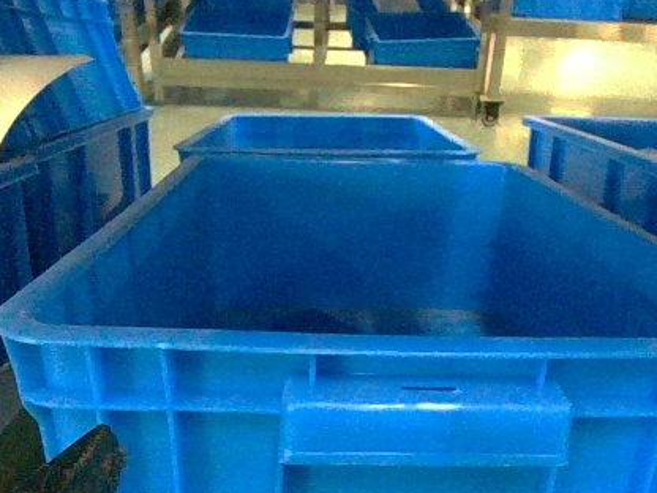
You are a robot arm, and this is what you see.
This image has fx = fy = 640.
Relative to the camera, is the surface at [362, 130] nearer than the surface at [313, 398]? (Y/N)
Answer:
N
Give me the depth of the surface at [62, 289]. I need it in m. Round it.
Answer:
0.27 meters
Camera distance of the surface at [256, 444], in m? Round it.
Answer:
0.23 meters
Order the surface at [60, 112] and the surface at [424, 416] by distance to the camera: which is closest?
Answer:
The surface at [424, 416]
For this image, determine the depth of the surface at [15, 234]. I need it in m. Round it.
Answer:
0.57 meters
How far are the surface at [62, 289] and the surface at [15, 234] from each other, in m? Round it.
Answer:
0.35 meters
